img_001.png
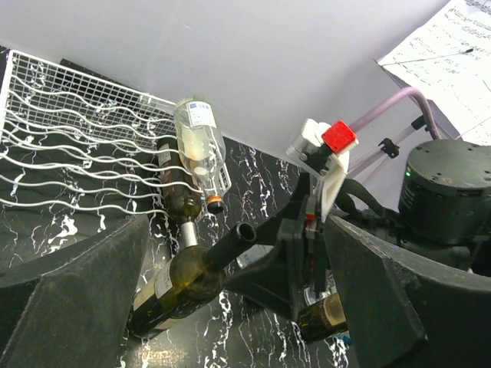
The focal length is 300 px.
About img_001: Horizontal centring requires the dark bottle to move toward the left.
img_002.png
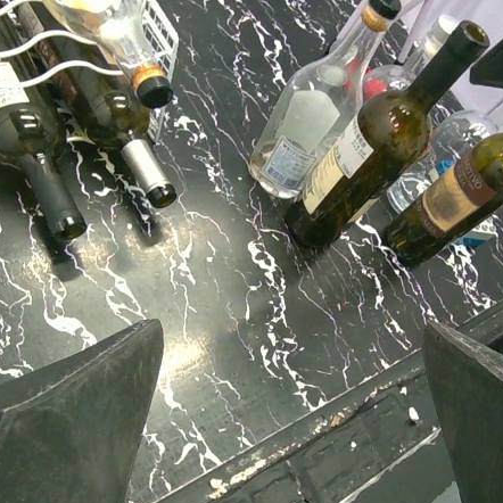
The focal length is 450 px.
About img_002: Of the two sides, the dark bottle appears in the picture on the left.
